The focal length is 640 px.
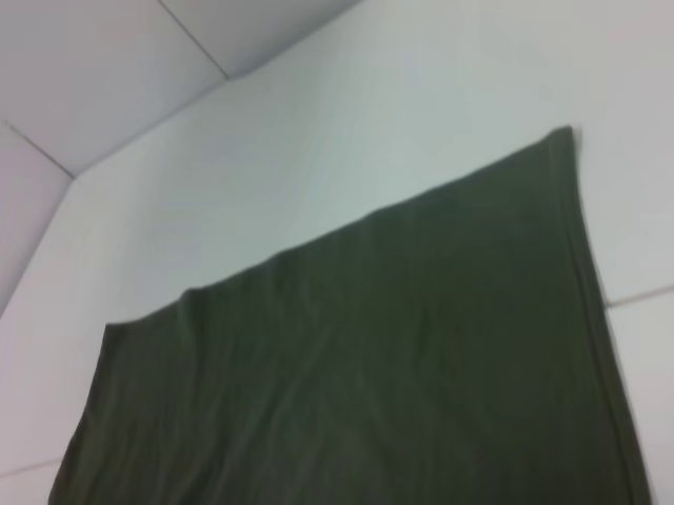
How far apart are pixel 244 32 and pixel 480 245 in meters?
0.61

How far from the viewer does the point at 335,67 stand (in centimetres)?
78.9

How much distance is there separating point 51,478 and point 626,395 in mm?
544

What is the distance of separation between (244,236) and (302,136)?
142 millimetres

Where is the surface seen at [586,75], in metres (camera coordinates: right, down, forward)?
(0.188, -0.139, 0.498)

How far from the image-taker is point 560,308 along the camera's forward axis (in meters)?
0.39

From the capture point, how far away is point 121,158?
109.3cm

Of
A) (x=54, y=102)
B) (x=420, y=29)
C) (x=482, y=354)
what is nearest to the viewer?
(x=482, y=354)

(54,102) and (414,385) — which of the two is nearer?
(414,385)

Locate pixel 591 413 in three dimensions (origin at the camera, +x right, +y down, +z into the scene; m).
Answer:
(0.129, 0.083, 0.336)

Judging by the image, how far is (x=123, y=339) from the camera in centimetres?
69.9

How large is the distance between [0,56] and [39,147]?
0.19 m

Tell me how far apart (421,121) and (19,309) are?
695mm

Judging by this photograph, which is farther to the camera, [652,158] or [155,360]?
[155,360]

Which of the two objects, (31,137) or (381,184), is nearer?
(381,184)

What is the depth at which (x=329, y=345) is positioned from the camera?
48.8cm

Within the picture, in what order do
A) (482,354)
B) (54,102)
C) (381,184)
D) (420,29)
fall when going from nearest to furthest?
1. (482,354)
2. (381,184)
3. (420,29)
4. (54,102)

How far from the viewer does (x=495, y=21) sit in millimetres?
625

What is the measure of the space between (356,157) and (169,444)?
1.037 feet

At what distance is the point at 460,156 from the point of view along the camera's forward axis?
0.53 m

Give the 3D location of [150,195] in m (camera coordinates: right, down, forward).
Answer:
(-0.276, -0.085, 0.914)

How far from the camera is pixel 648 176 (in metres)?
0.41

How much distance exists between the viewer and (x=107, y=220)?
0.96 m
